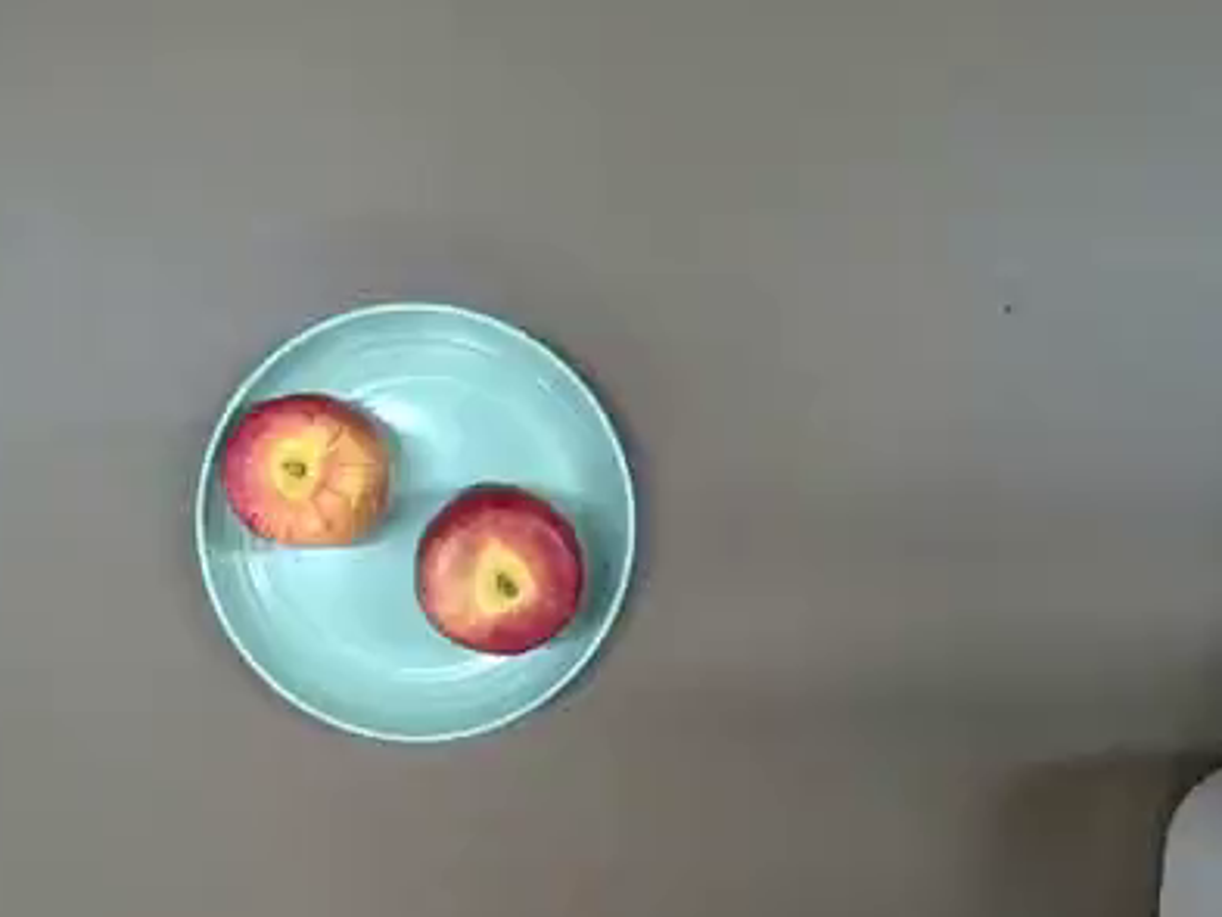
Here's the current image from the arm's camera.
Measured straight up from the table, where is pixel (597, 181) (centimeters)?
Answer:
0.0cm.
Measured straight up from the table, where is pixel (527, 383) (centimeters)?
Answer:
1.6cm.
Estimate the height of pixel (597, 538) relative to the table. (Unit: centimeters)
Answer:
1.6cm.
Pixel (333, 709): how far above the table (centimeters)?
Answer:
1.9cm.
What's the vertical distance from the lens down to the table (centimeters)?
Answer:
57.5cm.
